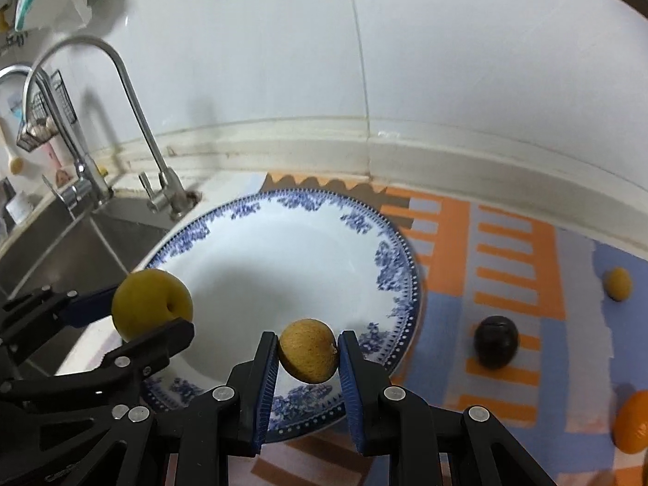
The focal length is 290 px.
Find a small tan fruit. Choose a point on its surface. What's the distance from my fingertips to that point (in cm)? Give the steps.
Where the fingertips would meet: at (310, 341), depth ≈ 12.9 cm
Small tan fruit: at (308, 350), depth ≈ 10.7 cm
Ahead = object depth − fingertip depth = 10.7 − 12.9 = -2.2 cm
Right of the fingertips ≈ -0.1 cm
Down from the fingertips ≈ -0.2 cm
Distance = √(ahead² + right² + down²) = √((-2.2)² + (-0.1)² + (-0.2)²) = 2.2 cm
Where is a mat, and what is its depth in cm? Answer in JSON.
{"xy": [517, 241], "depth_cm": 19.0}
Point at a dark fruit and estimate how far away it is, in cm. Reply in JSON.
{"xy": [496, 343], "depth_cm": 12.4}
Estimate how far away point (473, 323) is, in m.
0.156
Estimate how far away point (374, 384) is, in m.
0.082
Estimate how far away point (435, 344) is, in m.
0.152
